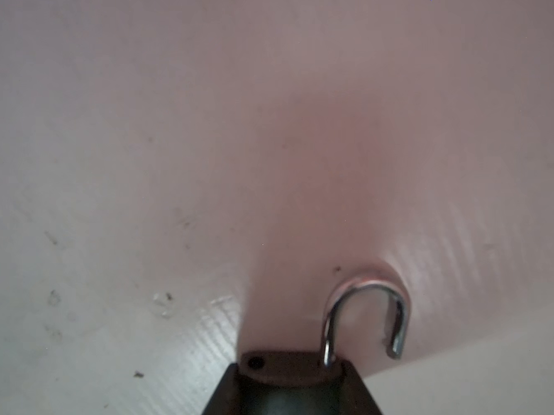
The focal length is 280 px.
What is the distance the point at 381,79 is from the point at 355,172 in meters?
0.021

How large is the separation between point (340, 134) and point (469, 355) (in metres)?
0.078

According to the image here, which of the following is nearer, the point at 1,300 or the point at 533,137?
the point at 533,137

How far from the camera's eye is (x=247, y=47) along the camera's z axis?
0.068 m

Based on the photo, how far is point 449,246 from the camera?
0.076 metres

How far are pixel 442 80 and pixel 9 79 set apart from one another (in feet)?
0.359

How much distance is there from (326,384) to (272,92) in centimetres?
7.7

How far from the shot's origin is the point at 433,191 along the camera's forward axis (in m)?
0.073

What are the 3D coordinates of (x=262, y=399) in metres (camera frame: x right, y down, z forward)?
(-0.004, 0.052, 0.079)

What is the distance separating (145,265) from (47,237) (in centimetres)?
3.2

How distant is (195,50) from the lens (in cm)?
7.0

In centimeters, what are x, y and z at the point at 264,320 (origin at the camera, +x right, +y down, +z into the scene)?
(-0.4, 3.5, 9.0)

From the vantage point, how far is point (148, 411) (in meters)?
0.109

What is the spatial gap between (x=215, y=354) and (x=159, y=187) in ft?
0.187

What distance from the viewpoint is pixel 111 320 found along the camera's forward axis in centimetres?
9.7

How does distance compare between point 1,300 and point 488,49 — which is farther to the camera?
point 1,300

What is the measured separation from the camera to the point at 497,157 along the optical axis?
6.8 centimetres

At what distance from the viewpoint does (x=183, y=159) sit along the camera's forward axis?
78 mm

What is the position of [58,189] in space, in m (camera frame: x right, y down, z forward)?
(-0.064, -0.005, 0.084)

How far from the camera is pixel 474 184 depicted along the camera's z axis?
0.071 metres

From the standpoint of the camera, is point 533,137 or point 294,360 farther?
point 294,360
